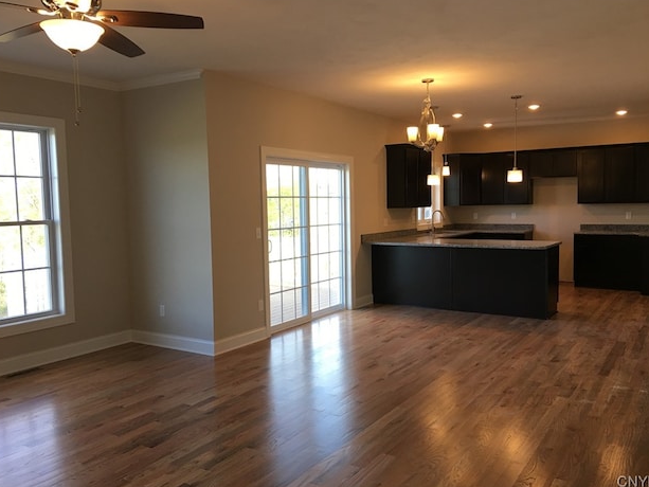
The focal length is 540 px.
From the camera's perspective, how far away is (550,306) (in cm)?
632

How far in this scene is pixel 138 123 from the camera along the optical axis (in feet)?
17.8

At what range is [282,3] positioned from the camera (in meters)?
3.27

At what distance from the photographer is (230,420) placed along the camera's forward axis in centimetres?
351

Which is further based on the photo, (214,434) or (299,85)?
(299,85)

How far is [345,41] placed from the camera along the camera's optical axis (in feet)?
13.3

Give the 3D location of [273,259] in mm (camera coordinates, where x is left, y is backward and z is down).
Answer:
(553, -5864, 178)

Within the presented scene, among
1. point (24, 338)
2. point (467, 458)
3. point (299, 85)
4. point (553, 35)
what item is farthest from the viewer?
point (299, 85)

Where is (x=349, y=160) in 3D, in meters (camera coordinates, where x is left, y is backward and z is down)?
(-0.33, -6.92, -1.07)

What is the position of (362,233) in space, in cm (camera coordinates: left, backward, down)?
(-52, -728, -14)

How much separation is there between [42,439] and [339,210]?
14.6 feet

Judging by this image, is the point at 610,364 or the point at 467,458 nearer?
the point at 467,458

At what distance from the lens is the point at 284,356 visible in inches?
196

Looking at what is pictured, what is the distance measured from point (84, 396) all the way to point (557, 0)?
4235 millimetres

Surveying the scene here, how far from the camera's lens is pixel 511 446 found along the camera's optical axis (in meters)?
3.06

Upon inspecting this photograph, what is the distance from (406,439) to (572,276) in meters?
6.85

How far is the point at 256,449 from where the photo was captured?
309 centimetres

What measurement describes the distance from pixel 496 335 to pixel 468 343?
481 millimetres

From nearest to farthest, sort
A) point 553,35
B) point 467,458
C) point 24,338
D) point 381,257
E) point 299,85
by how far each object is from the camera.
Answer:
point 467,458 → point 553,35 → point 24,338 → point 299,85 → point 381,257

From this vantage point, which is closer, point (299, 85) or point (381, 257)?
point (299, 85)

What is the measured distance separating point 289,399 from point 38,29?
275 cm

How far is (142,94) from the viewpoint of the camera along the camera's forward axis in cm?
535

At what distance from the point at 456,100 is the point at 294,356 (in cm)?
379
